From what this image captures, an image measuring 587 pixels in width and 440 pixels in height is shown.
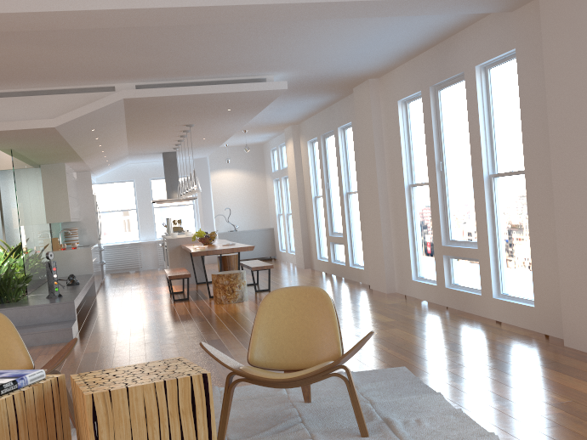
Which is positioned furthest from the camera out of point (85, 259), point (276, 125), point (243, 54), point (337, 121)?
point (276, 125)

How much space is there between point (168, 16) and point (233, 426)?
9.47 feet

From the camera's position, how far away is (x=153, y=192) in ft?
59.4

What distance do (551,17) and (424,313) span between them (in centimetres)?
333

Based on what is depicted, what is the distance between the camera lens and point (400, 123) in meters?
8.91

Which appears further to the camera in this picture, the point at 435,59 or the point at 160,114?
the point at 160,114

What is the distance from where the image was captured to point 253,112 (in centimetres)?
1030

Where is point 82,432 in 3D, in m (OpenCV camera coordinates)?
(-0.93, 0.95, 3.32)

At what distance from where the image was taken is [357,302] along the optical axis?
8.93m

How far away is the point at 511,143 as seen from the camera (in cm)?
659

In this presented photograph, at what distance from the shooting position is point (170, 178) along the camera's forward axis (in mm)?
15417

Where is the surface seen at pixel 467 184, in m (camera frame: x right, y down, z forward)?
(1.71, -0.35, 7.44)

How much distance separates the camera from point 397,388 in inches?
187

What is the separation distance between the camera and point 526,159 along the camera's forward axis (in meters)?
6.15

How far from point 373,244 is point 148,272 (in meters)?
8.41

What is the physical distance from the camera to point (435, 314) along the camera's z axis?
7.55 meters

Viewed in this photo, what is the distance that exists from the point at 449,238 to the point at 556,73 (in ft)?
9.27

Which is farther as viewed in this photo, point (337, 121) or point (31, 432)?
point (337, 121)

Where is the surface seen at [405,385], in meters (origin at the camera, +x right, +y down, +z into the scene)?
(0.72, 1.07, 4.83)

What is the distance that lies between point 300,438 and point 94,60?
14.5ft

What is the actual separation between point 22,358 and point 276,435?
180 centimetres

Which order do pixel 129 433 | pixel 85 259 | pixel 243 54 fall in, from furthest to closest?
pixel 85 259, pixel 243 54, pixel 129 433

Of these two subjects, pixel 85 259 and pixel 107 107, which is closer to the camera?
pixel 107 107
